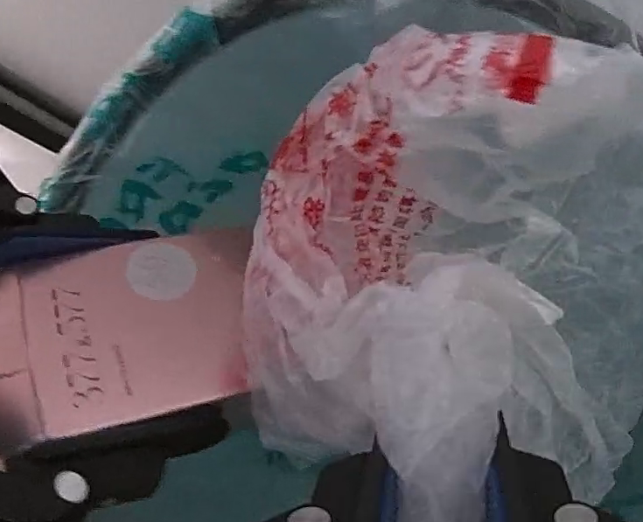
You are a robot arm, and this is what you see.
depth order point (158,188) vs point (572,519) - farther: point (158,188)
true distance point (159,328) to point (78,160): 10.3 centimetres
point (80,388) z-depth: 12.6 centimetres
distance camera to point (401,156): 13.8 centimetres
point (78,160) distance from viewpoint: 20.9 centimetres
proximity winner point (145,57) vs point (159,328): point (159,328)
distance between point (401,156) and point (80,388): 10.2 centimetres
